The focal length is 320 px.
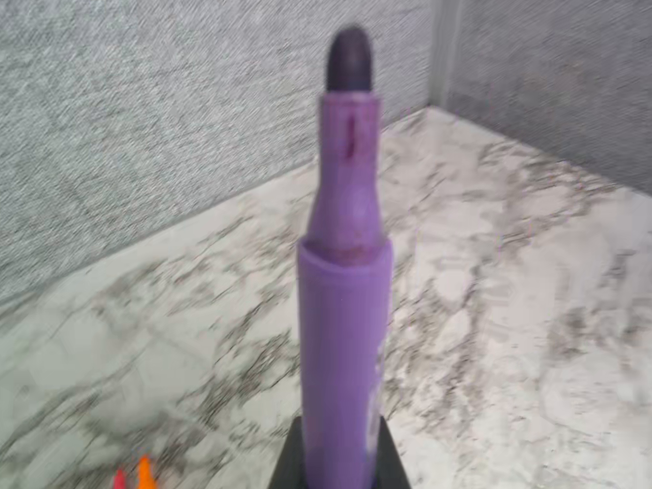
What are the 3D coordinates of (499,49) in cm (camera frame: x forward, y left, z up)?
(67.8, -36.5, 38.4)

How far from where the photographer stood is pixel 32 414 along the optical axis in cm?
33.4

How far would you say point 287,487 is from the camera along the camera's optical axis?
0.209ft

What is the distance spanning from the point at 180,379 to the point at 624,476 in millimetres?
428

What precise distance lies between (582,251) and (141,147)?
657 mm

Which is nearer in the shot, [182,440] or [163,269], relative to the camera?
[182,440]

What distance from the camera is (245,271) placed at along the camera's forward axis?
1.480 ft

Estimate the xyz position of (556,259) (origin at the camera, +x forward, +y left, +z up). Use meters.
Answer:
(0.443, -0.321, -0.019)

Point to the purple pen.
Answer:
(340,313)

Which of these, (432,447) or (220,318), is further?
(220,318)

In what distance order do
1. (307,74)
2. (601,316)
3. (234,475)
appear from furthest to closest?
(307,74) → (601,316) → (234,475)

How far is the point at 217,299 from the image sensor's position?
42.1cm

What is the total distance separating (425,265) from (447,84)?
0.554 m

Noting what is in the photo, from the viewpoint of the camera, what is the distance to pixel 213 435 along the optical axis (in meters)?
0.314

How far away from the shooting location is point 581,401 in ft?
1.041

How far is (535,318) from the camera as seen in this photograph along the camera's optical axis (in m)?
0.382

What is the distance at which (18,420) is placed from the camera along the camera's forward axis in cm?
33.1

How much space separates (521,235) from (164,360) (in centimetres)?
50.3
